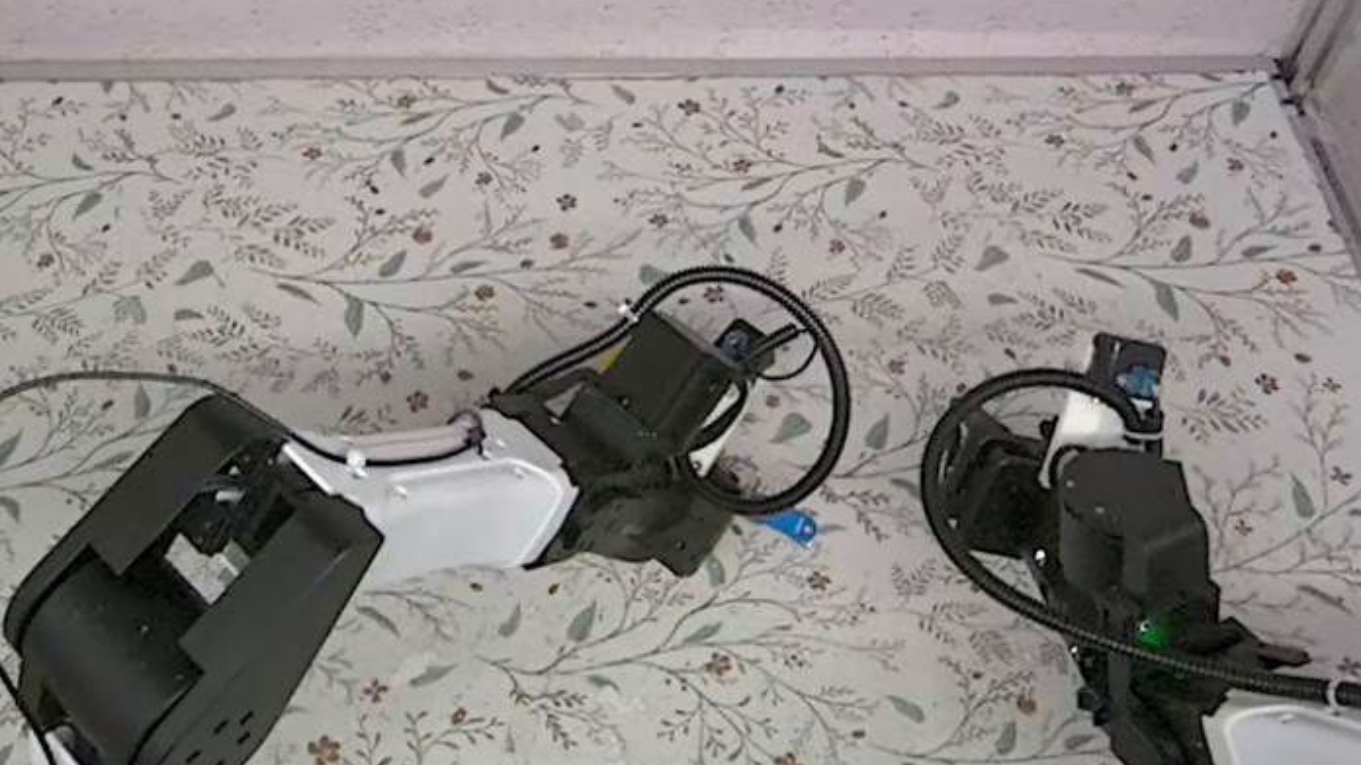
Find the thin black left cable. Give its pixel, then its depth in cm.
(10, 409), 102.9 cm
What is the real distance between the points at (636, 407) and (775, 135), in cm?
48.3
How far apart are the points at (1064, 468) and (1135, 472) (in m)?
0.03
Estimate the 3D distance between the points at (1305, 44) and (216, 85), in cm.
93.6
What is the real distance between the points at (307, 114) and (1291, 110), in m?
0.83
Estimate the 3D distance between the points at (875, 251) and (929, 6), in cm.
25.9
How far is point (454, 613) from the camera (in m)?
0.93
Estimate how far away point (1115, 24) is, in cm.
126.7
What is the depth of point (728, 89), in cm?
123.8
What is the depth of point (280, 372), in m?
1.05
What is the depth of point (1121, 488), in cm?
69.6
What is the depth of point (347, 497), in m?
0.55
